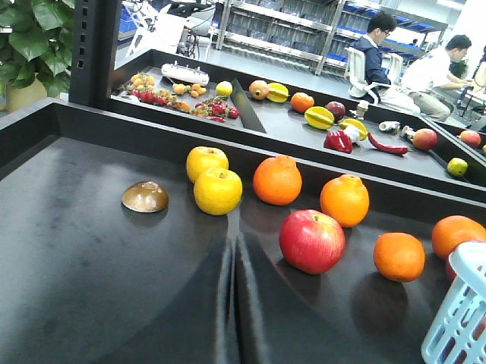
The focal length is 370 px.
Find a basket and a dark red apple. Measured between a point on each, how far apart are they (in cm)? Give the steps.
Basket: pixel (454, 339), depth ≈ 42.0 cm
Dark red apple: pixel (424, 136), depth ≈ 133.2 cm
Gap across the image ≈ 51.8 cm
Depth gap = 133.2 - 42.0 = 91.2 cm
Straight-line distance = √(gap across the image² + depth gap²) = √(51.8² + 91.2²) = 104.9 cm
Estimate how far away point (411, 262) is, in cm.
56.7
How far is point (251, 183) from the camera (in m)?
0.797
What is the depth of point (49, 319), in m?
0.381
